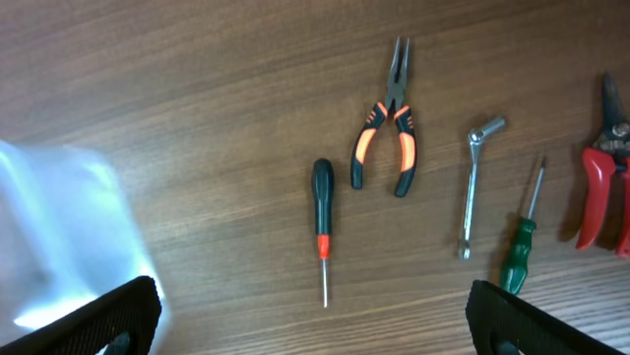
the pliers @ (392, 106) horizontal side vs hand: right
the red handle @ (598, 162) lateral offset: 262 millimetres right
